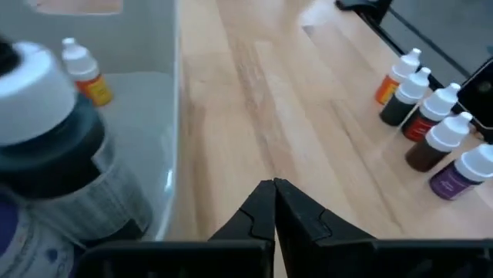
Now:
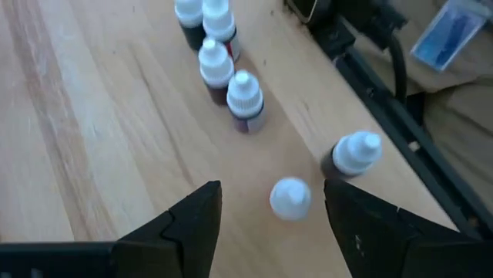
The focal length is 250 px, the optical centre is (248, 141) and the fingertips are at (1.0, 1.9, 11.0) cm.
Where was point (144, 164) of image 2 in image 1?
[353, 198]
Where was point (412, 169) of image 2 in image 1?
out of view
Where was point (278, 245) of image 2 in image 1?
out of view
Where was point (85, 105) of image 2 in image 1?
[295, 134]
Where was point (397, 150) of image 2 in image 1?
out of view
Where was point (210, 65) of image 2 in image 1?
[454, 131]
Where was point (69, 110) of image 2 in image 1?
[281, 133]
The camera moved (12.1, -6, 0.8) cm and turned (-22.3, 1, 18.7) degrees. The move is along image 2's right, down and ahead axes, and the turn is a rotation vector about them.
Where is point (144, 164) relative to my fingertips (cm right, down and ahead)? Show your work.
Same point in image 1: (353, 198)
Lens distortion: small
Without the rotation = (353, 198) rotated by (22.3, -1, -18.7) degrees = (346, 65)
Shift in x = 346 - 144 = 202 px
Pixels from centre = 346 - 248 = 98 px
Depth = (focal length * move right - pixels from centre * move ahead) / shift = (250 * 12.1 - 98 * 0.8) / 202 = (3025 - 78.4) / 202 = 2946.6 / 202 = 14.6 cm
Right of the camera = (x - centre x) * depth / focal length = (144 - 248) * 14.6 / 250 = -6.1 cm
Down from the camera = (y - centre y) * depth / focal length = (164 - 141) * 14.6 / 250 = 1.3 cm
Offset = (right, down, depth) - fingertips = (-6.1, 1.3, 14.6) - (1.0, 1.9, 11.0) = (-7.1, -0.6, 3.6) cm
Between the fingers? no
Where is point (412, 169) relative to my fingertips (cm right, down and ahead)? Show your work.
Same point in image 1: out of view, so can't triangulate
Estimated depth: about 14.0 cm
Right of the camera = (x - centre x) * depth / focal length = (412 - 248) * 14.0 / 250 = 9.2 cm
Down from the camera = (y - centre y) * depth / focal length = (169 - 141) * 14.0 / 250 = 1.6 cm
Offset = (right, down, depth) - fingertips = (9.2, 1.6, 14.0) - (1.0, 1.9, 11.0) = (8.2, -0.3, 3.0) cm
Between the fingers? no
